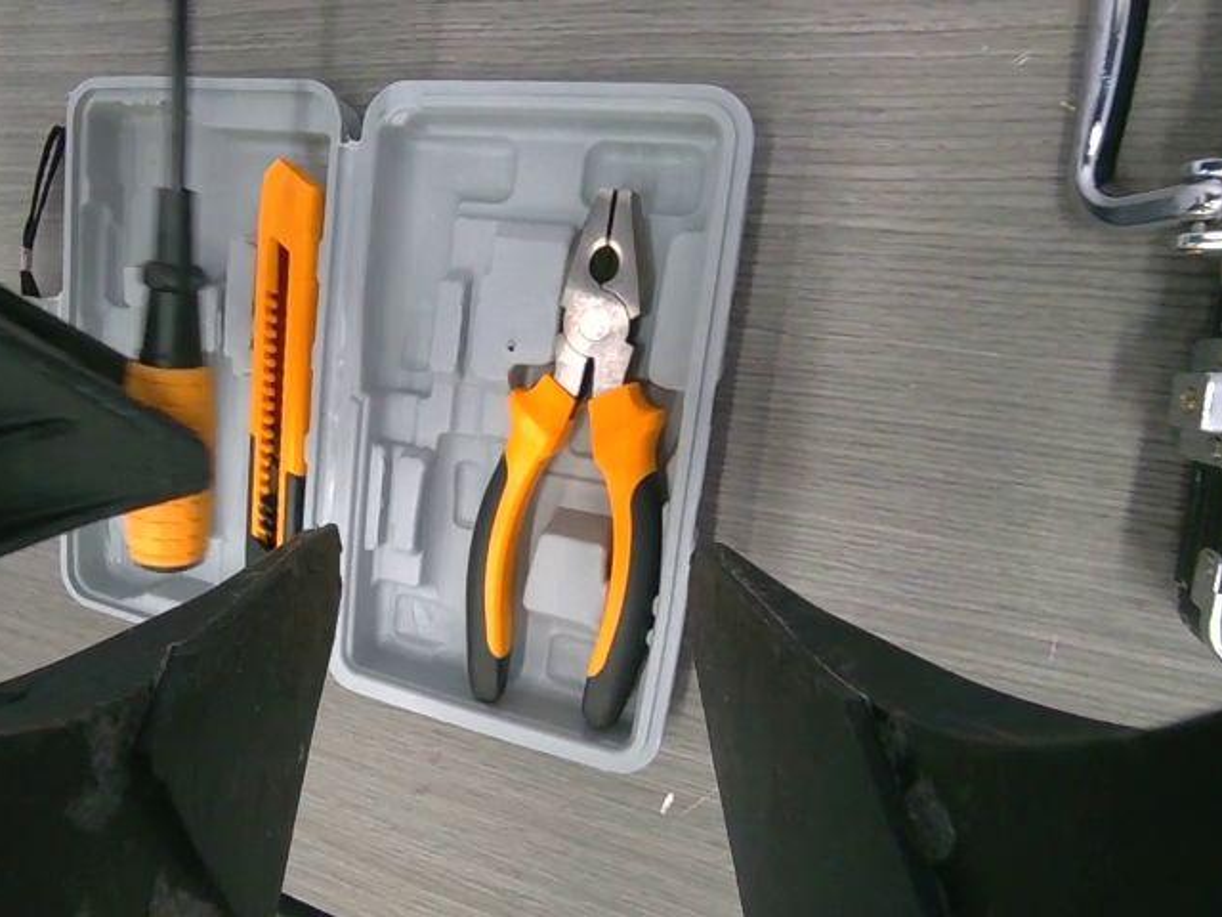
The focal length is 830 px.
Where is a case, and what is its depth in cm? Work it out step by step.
Position in the image: (470, 167)
Edges: (348, 687), (520, 82)
Apparent span = sqrt((520 - 348)^2 + (687 - 82)^2) = 629 px
Real span ≈ 20.5 cm
Depth = focal length * real span / apparent span = 830 * 20.5 / 629 = 27.1 cm
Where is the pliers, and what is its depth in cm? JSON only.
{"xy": [592, 352], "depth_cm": 24.3}
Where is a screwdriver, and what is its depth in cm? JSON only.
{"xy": [167, 377], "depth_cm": 19.6}
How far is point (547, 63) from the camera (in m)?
0.26
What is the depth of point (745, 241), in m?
0.24
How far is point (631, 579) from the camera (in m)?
0.24
